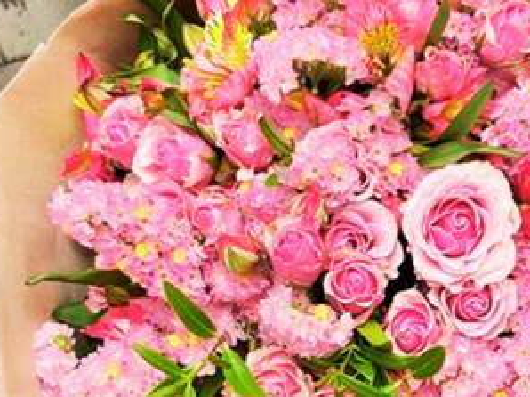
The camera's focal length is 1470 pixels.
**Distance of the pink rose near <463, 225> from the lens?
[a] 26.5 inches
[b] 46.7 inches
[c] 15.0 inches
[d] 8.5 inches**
a

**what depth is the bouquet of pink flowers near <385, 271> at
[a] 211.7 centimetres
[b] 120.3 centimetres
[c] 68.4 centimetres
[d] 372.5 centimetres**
c

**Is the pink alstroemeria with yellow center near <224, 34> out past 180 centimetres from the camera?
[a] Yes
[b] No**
b

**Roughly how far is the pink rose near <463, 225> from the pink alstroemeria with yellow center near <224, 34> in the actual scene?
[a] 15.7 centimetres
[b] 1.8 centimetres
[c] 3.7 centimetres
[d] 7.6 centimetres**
a

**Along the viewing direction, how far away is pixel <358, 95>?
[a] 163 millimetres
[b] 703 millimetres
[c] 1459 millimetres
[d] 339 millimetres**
b

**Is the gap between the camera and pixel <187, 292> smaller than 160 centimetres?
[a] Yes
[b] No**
a

